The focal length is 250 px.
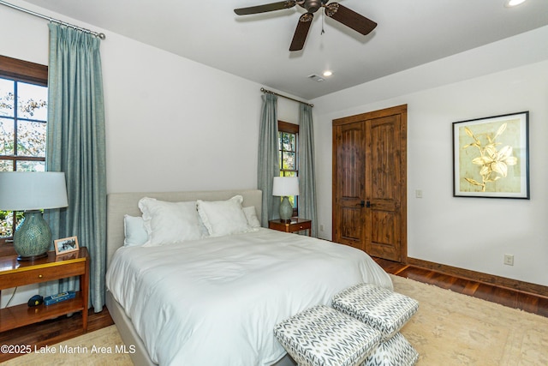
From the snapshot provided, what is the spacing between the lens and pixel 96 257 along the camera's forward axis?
7.91ft

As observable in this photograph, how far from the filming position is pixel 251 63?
337 cm

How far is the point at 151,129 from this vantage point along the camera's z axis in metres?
2.97

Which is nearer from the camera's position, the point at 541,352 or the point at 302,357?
the point at 302,357

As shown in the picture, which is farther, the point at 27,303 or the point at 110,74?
the point at 110,74

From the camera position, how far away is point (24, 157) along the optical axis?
2309 mm

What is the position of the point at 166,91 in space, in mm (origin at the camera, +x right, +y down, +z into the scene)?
(-1337, -1140, 3088)

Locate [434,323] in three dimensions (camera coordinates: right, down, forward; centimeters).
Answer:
(140, 122, 216)

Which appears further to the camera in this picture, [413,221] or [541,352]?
[413,221]

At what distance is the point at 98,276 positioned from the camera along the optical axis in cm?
239

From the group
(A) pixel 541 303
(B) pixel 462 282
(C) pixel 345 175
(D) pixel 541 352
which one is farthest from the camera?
(C) pixel 345 175

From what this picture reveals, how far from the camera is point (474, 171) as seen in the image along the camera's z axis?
10.5ft

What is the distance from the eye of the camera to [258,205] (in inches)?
151

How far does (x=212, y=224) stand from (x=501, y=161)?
353cm

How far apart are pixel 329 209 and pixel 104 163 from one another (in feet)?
12.3

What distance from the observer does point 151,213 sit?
8.23ft

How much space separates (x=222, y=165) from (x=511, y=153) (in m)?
3.65

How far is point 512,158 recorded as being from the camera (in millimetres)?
2932

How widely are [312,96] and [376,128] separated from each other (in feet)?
4.45

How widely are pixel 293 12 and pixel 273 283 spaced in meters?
2.40

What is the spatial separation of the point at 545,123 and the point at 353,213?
2.64 metres

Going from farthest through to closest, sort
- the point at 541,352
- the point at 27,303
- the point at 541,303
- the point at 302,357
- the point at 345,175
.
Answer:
the point at 345,175, the point at 541,303, the point at 27,303, the point at 541,352, the point at 302,357

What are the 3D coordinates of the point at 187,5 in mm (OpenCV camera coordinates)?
(-799, -1630, 2281)
